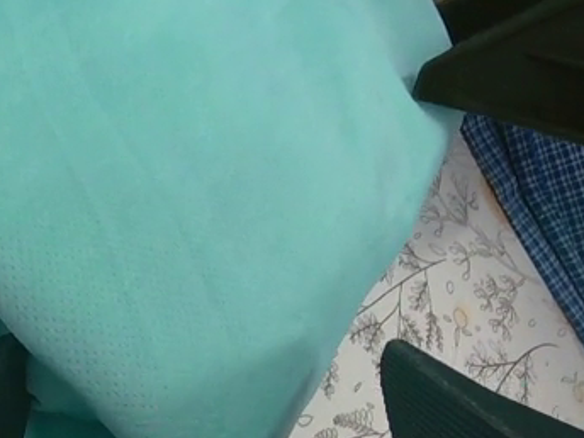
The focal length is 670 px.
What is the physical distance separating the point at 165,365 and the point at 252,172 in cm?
6.1

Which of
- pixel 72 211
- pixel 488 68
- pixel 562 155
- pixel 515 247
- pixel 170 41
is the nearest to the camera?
pixel 72 211

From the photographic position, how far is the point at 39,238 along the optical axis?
0.416 ft

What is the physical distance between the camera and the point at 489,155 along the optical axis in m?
0.359

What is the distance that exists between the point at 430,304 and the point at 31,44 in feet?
0.619

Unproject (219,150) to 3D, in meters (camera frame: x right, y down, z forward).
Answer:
(-0.018, -0.017, 0.169)

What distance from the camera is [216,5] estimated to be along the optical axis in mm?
195

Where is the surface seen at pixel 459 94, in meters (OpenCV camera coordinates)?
(0.056, -0.042, 0.237)

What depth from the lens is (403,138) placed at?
225mm

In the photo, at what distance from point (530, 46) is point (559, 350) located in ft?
0.551

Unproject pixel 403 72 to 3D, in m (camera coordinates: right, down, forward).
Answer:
(0.038, -0.051, 0.242)

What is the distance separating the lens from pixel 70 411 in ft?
0.454

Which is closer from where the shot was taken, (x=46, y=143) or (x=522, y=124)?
(x=46, y=143)

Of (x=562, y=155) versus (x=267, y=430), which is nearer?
(x=267, y=430)

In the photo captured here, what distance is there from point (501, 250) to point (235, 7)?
196mm

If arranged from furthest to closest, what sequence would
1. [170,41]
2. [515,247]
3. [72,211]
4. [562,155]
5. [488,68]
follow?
[562,155], [515,247], [488,68], [170,41], [72,211]

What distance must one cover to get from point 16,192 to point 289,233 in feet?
0.228

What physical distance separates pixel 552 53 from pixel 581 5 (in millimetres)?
16

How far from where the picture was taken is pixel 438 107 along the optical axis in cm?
24.9

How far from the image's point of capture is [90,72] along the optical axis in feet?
0.510

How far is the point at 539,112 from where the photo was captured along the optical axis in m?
0.238

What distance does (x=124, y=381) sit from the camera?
12.4 cm

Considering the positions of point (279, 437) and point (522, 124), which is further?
point (522, 124)
